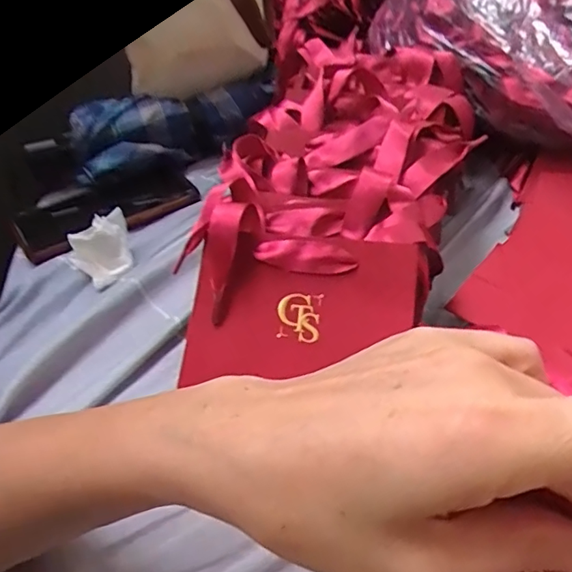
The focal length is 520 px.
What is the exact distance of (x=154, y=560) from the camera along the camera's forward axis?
0.868 ft

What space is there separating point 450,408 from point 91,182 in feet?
1.547

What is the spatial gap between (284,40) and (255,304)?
52.7 cm

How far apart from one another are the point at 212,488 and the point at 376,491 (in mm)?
48

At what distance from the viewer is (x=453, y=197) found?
0.482m

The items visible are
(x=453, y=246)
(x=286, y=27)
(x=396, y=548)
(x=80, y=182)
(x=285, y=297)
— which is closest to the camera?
(x=396, y=548)

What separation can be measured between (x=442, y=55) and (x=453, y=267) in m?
0.190

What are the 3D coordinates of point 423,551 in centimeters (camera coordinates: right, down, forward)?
(3.4, 6.6, 12.9)

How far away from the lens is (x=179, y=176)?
55.0 cm

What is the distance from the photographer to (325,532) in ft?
0.429

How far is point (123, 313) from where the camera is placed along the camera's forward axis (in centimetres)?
38.9

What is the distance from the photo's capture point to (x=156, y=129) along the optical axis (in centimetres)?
51.5

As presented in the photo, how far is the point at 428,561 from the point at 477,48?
0.449m

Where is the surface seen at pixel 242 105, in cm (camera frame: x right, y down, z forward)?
(-4.8, -20.0, 57.6)

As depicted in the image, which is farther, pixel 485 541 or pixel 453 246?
pixel 453 246

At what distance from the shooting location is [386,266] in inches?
12.81

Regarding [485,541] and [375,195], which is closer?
[485,541]

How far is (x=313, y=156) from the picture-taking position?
16.60 inches

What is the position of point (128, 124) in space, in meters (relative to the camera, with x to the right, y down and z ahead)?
(-0.165, -0.169, 0.543)

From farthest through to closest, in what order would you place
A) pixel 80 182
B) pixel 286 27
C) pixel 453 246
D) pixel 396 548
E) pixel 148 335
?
pixel 286 27
pixel 80 182
pixel 453 246
pixel 148 335
pixel 396 548

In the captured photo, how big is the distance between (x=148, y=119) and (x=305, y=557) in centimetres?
48.6

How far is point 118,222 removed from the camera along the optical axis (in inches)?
17.39

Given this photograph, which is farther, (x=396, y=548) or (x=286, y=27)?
(x=286, y=27)
